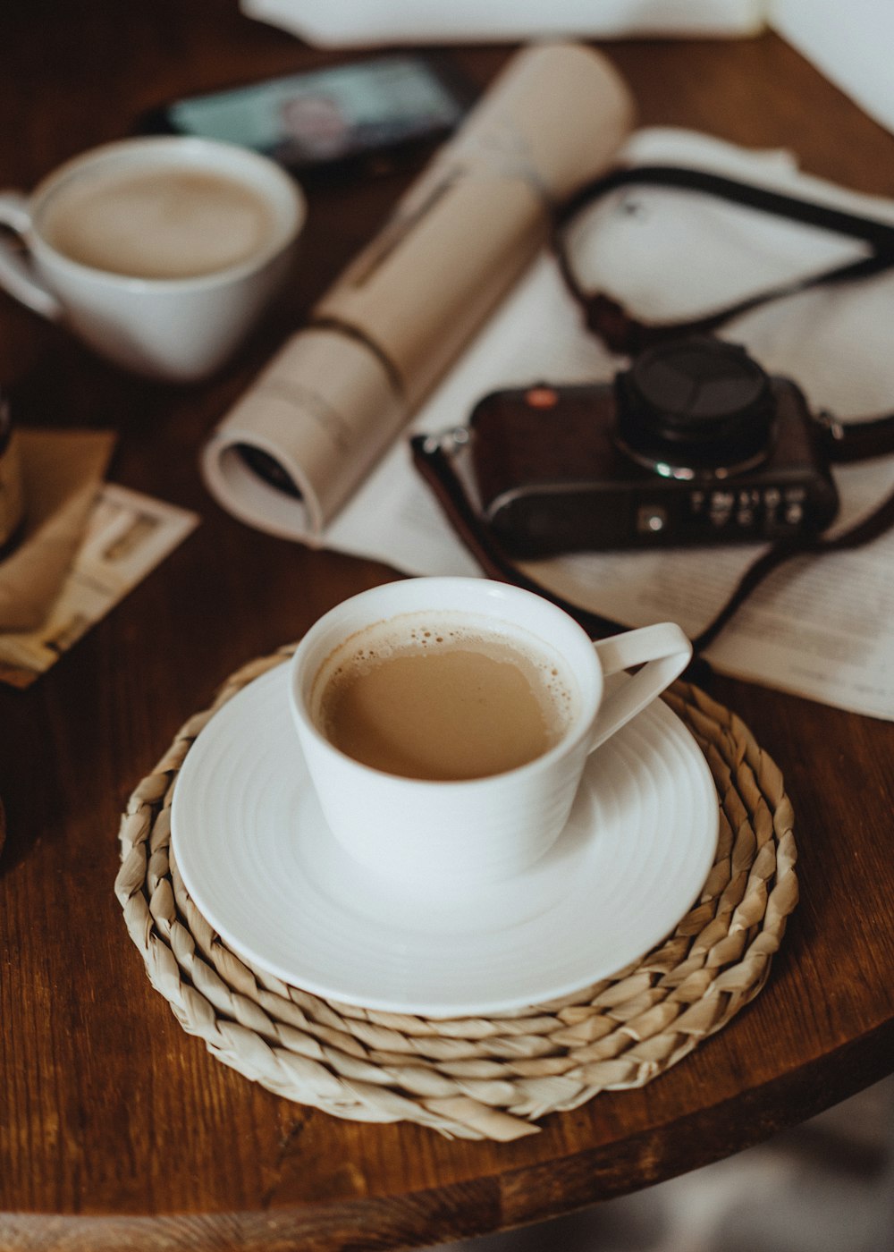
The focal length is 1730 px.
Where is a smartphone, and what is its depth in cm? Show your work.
Pixel: (331, 114)
Edge pixels: (138, 127), (471, 102)
Size in the image = √((471 − 138)² + (127 − 102)²) = 334 px
Actual size ≈ 15.2 cm
Distance from the camera = focal length × actual size / size in the image = 1730 × 15.2 / 334 = 78.7 cm
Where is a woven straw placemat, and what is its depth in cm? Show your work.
Pixel: (501, 1044)
Edge pixels: (171, 1004), (781, 934)
Size in the image = √((781 − 171)² + (1004 − 934)²) = 614 px
Actual size ≈ 15.8 cm
Distance from the camera = focal length × actual size / size in the image = 1730 × 15.8 / 614 = 44.5 cm
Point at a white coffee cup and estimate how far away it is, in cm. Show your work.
Pixel: (484, 803)
Edge pixels: (324, 807), (680, 630)
Size in the image = √((680 − 324)² + (807 − 630)²) = 398 px
Actual size ≈ 10.2 cm
Distance from the camera = focal length × actual size / size in the image = 1730 × 10.2 / 398 = 44.3 cm
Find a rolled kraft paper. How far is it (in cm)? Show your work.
Pixel: (419, 288)
Edge pixels: (243, 517), (600, 55)
Size in the image = √((600 − 243)² + (517 − 55)²) = 584 px
Actual size ≈ 22.9 cm
Distance from the camera = focal length × actual size / size in the image = 1730 × 22.9 / 584 = 67.8 cm
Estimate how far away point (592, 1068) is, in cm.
43.4
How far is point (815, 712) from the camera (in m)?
0.538
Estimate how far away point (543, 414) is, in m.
0.596
